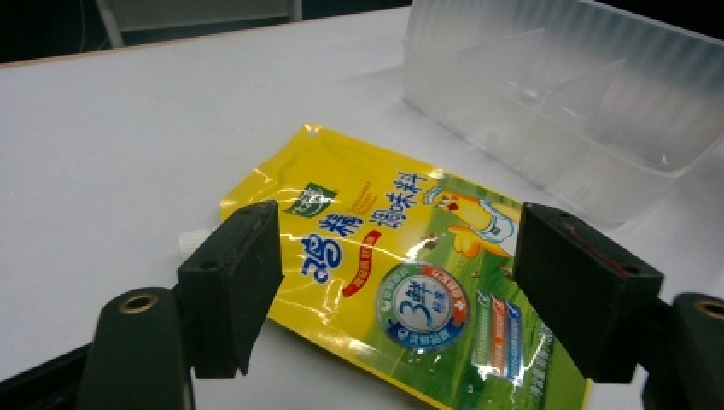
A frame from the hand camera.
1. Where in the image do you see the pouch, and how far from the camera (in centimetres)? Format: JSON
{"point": [402, 282], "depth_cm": 17.7}
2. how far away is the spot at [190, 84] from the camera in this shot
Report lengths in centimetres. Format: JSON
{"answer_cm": 32.7}
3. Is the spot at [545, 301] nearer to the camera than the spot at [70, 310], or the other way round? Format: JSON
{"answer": "spot at [545, 301]"}
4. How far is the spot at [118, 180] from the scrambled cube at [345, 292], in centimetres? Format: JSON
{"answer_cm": null}
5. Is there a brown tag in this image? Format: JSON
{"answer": false}
